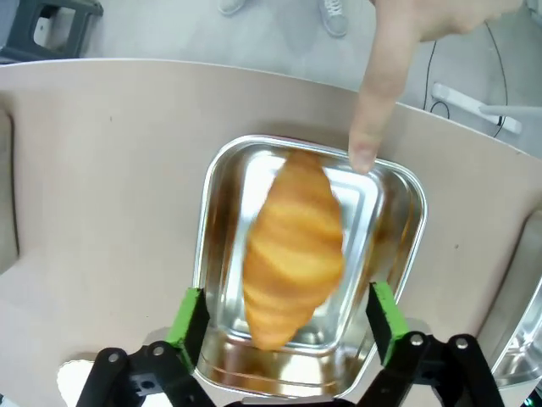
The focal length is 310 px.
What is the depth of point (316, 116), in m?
0.204
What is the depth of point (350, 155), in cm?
15.2
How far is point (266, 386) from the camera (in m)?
0.213
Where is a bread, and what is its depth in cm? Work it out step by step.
Position in the image: (292, 247)
Edges: (246, 246), (343, 254)
Span in the image = sqrt((343 - 246)^2 + (254 - 246)^2) = 97 px
Physical span: about 6.1 cm
Depth = focal length * physical span / span in the image = 310 * 6.1 / 97 = 19.5 cm
